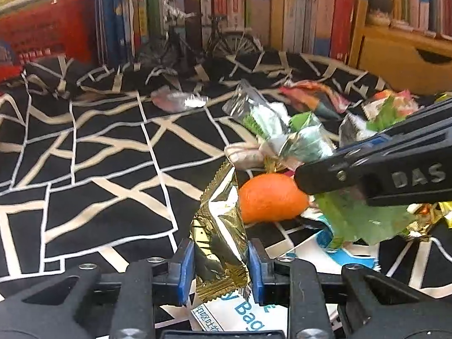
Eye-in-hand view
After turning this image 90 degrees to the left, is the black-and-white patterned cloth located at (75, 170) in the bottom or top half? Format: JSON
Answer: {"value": "bottom"}
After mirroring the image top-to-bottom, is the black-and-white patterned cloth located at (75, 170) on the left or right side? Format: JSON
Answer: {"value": "left"}
